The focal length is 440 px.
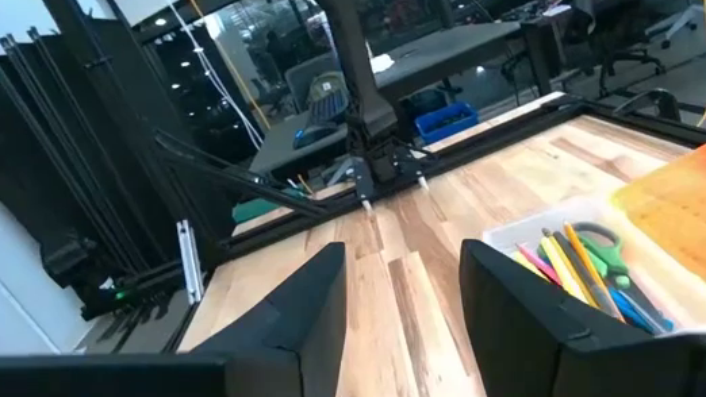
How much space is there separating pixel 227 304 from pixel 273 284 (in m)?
0.08

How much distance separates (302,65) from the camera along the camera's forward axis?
137.07 inches

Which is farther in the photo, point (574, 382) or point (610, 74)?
point (610, 74)

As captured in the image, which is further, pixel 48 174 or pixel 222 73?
pixel 222 73

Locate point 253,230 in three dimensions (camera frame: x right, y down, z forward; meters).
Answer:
(-0.193, 0.062, 0.861)

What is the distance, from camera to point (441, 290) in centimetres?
48.9

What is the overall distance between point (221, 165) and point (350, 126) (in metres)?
0.26

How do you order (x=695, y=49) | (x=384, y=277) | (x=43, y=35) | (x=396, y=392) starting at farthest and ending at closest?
(x=695, y=49), (x=43, y=35), (x=384, y=277), (x=396, y=392)

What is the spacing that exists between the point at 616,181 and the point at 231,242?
65.3cm

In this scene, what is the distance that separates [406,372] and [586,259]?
0.633 ft

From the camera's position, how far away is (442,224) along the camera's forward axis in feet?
2.03

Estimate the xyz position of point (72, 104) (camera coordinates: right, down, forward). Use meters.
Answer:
(-1.657, -0.555, 2.575)

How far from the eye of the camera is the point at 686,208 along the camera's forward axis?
0.43 metres

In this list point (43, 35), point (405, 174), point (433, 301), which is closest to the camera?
point (433, 301)

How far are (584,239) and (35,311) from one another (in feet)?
10.54

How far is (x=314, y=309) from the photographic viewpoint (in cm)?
7.0

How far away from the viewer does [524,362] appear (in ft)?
0.23

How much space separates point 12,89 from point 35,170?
474 mm

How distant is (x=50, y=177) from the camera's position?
8.656ft

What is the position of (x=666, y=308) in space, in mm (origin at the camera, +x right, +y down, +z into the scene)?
(242, 85, 335)

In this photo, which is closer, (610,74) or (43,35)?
(43,35)

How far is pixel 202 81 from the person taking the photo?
358.8 centimetres

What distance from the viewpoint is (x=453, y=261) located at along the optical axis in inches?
20.88
